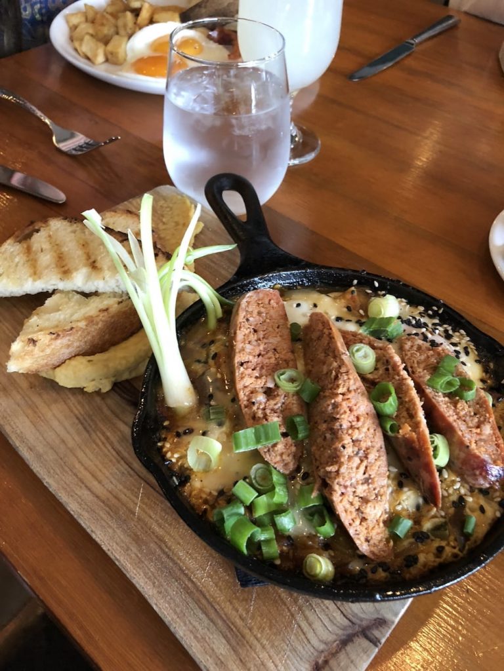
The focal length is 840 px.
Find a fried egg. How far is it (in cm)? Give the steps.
Pixel: (158, 50)
Endpoints: (127, 54), (224, 47)
Span in the image = √((224 − 127)² + (54 − 47)²) = 97 px
True span ≈ 7.7 cm
Distance = focal length × true span ÷ span in the image = 840 × 7.7 ÷ 97 = 66.7 cm
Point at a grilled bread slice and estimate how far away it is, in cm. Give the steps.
Pixel: (71, 330)
Endpoints: (10, 353), (132, 306)
Span in the image = √((132 − 10)² + (353 − 306)²) = 131 px
True span ≈ 7.0 cm
Distance = focal length × true span ÷ span in the image = 840 × 7.0 ÷ 131 = 44.9 cm
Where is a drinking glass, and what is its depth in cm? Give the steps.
Pixel: (226, 107)
Endpoints: (225, 18), (234, 213)
Span in the image = √((234 − 225)² + (213 − 18)²) = 195 px
True span ≈ 11.6 cm
Distance = focal length × true span ÷ span in the image = 840 × 11.6 ÷ 195 = 50.0 cm
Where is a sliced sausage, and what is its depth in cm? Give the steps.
Pixel: (347, 439)
Endpoints: (315, 312), (375, 559)
Span in the image = √((375 − 315)² + (559 − 312)²) = 254 px
True span ≈ 11.5 cm
Distance = focal length × true span ÷ span in the image = 840 × 11.5 ÷ 254 = 38.0 cm
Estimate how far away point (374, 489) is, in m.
0.38
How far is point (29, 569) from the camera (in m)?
0.40
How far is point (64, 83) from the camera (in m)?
0.68
